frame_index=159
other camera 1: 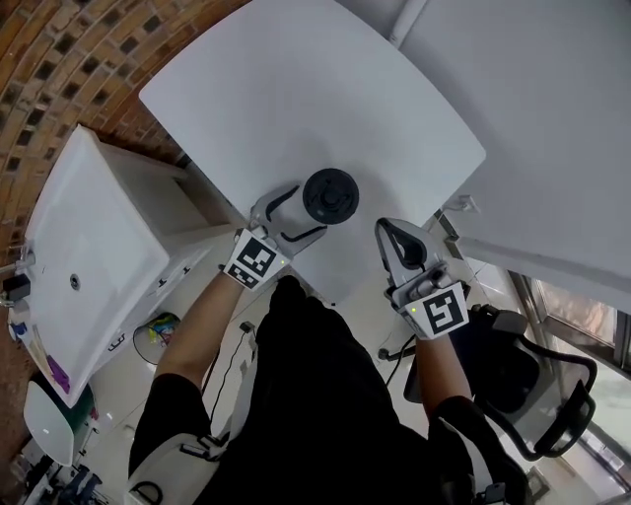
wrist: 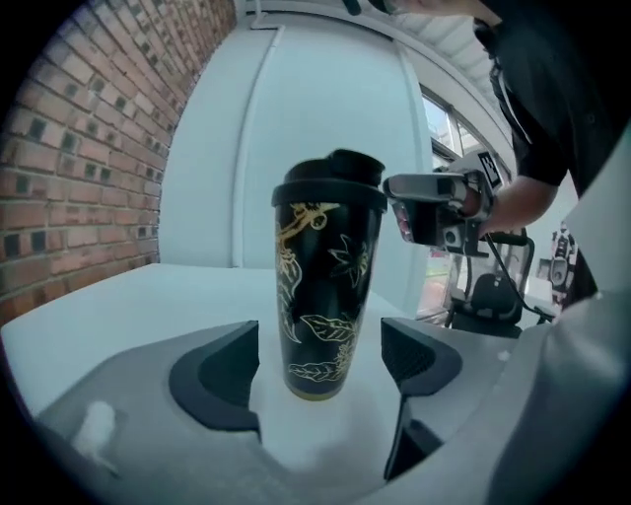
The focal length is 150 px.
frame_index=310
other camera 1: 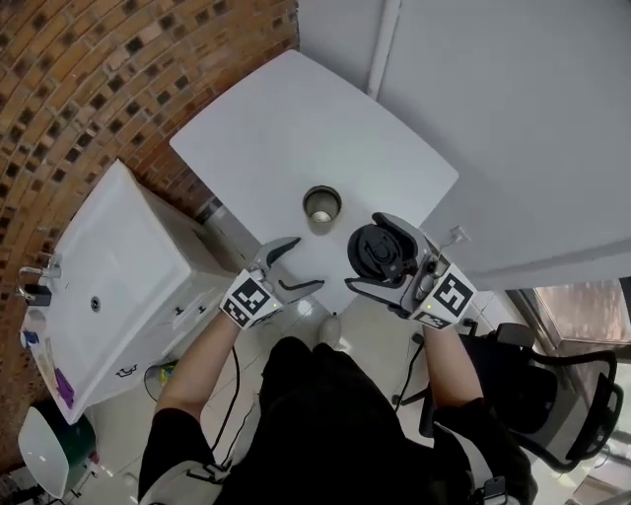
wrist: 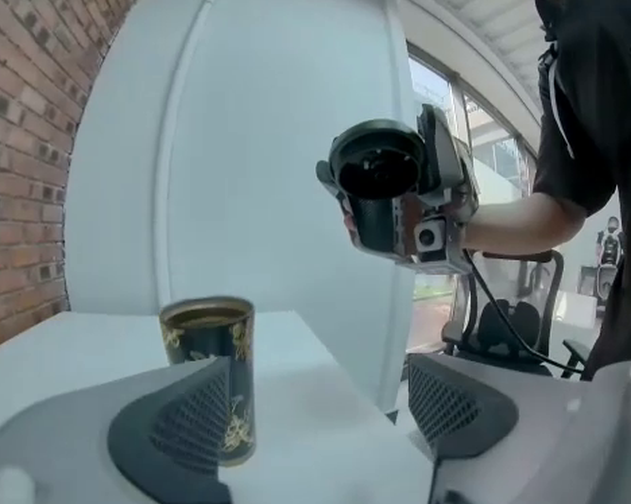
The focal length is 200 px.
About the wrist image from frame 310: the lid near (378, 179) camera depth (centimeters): 17.7
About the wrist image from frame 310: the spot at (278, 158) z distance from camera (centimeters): 65.4
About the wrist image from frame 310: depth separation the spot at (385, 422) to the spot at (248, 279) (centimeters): 43.5
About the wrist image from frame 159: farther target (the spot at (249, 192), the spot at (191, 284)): spot at (249, 192)
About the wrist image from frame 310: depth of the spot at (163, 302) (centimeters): 55.4
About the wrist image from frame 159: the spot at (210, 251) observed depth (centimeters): 53.8
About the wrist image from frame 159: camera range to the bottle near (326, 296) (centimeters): 8.7
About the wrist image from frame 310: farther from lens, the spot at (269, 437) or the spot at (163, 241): spot at (163, 241)
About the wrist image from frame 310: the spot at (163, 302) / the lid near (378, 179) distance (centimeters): 69.9
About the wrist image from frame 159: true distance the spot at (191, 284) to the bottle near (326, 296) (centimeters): 44.0
